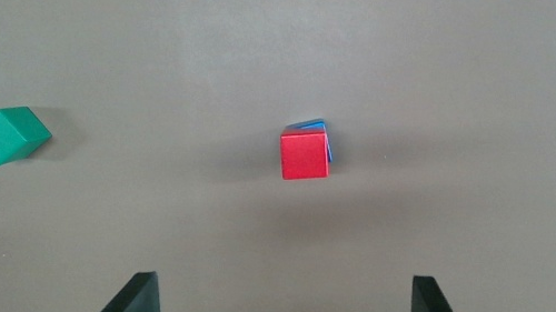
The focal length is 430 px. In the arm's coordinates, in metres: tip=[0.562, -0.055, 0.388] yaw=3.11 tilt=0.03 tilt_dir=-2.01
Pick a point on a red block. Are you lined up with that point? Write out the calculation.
Red block: at (304, 148)
Going straight down, the gripper lands at: (301, 160)
Error right in the picture ~ 0.003 m
Error up in the picture ~ 0.013 m
Picture right, in the arm's axes = (cos(yaw), sin(yaw)) = (cos(3.11), sin(3.11)) = (-1.000, 0.032)
Picture up, in the arm's axes = (-sin(yaw), cos(yaw)) = (-0.032, -1.000)
Move = error right * picture right + error up * picture up = 0.003 * (-1.000, 0.032) + 0.013 * (-0.032, -1.000) = (-0.003, -0.013) m
Goal = tip + move = (0.562, -0.055) + (-0.003, -0.013) = (0.559, -0.068) m
Length of the move = sqrt((-0.003)**2 + (-0.013)**2) = 0.013 m
Lined up (within 0.02 m)? 0.013 < 0.02, so yes
